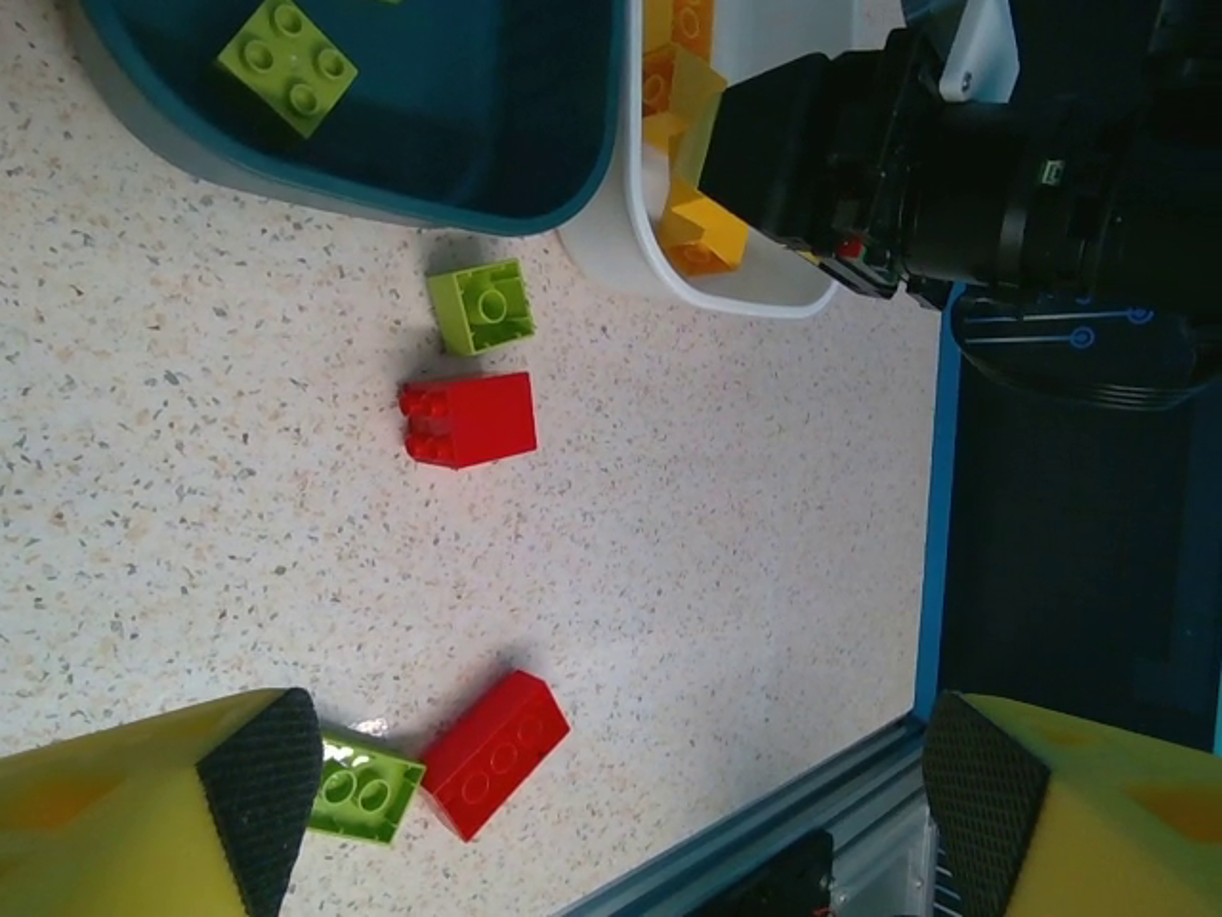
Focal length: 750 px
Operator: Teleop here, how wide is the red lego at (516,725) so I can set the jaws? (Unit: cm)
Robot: About 3.8 cm, judging by the image.
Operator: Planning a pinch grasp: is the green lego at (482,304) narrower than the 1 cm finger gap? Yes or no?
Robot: no
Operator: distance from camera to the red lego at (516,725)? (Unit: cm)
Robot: It's about 31.3 cm away.
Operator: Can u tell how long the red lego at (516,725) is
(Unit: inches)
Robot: Maybe 2.5 in.
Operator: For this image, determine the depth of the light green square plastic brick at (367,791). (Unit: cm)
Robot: The depth is 28.4 cm.
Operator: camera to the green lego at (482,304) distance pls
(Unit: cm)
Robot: The green lego at (482,304) sits about 29.6 cm away.
